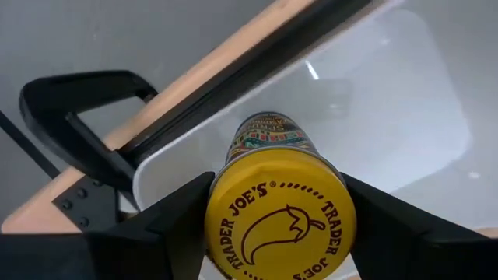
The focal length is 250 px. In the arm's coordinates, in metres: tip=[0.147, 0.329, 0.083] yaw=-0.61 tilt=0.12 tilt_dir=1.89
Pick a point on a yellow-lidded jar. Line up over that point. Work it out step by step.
Yellow-lidded jar: at (280, 214)
Where the gripper would land: (274, 186)
Gap right in the picture ≈ 0.002 m
Gap up in the picture ≈ 0.006 m, ignoring height (the point only appears below the landing spot because of the viewpoint)
Picture right, in the arm's axes = (cos(yaw), sin(yaw)) = (cos(-0.61), sin(-0.61)) = (0.820, -0.573)
Picture up, in the arm's axes = (-sin(yaw), cos(yaw)) = (0.573, 0.820)
Move = gap right · picture right + gap up · picture up = 0.002 · (0.820, -0.573) + 0.006 · (0.573, 0.820) = (0.005, 0.004) m
Target = tip + move = (0.147, 0.329) + (0.005, 0.004) = (0.152, 0.333) m
Length of the move = √(0.005² + 0.004²) = 0.006 m
Already lined up (within 0.02 m)? 0.006 < 0.02, so yes
